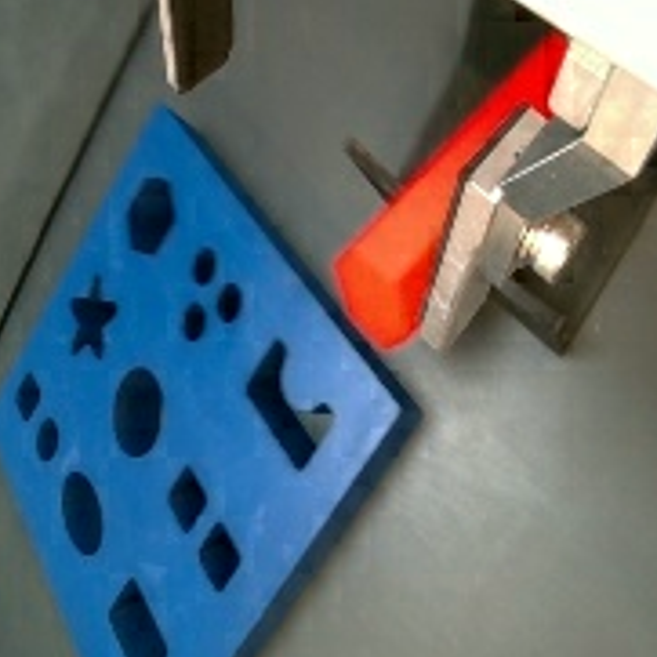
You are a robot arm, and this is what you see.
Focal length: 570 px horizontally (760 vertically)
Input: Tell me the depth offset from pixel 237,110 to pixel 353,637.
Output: Close to -7.1 cm.
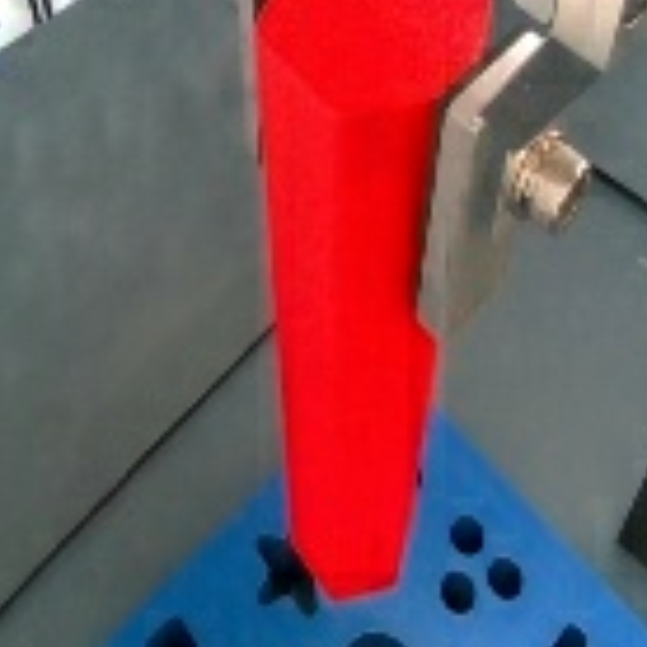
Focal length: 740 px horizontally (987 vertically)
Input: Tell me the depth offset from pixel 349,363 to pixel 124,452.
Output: Close to 30.6 cm.
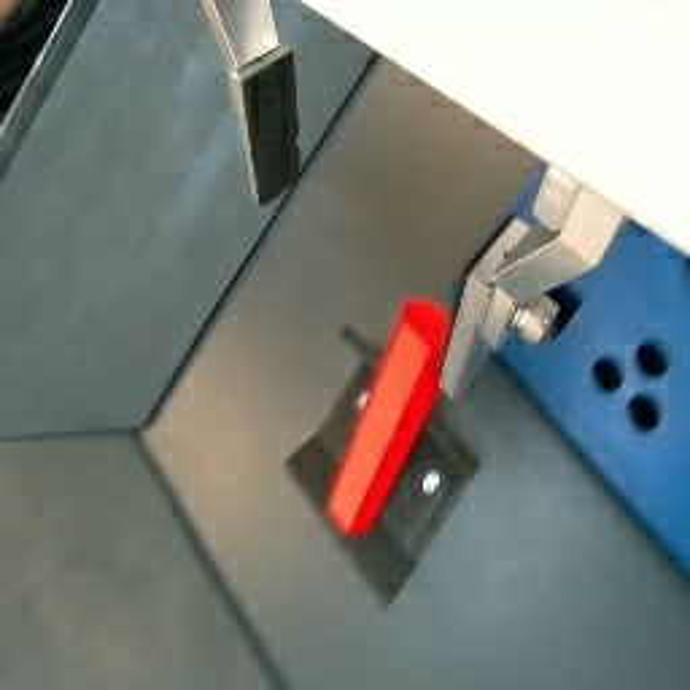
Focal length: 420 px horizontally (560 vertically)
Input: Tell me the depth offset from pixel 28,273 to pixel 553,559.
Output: Close to -8.5 cm.
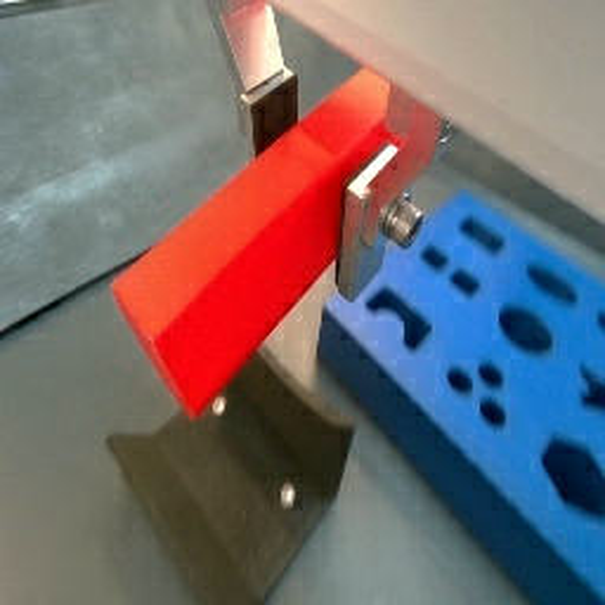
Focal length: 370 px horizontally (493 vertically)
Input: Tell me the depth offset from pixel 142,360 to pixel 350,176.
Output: Close to -19.2 cm.
